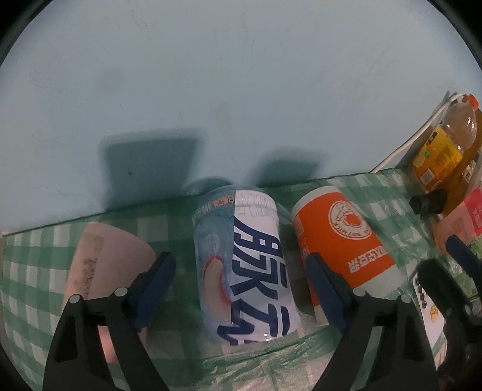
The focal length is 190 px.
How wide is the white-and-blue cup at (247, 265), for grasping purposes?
5.8 centimeters
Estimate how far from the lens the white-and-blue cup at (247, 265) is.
10.2 centimeters
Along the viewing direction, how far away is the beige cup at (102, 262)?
9.0 centimeters
